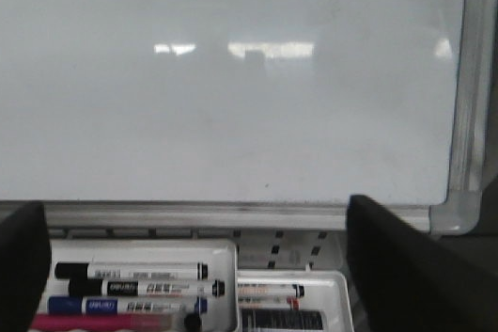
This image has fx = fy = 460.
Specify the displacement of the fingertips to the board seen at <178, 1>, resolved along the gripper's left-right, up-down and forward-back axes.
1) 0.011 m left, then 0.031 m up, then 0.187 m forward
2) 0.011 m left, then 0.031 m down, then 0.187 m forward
1
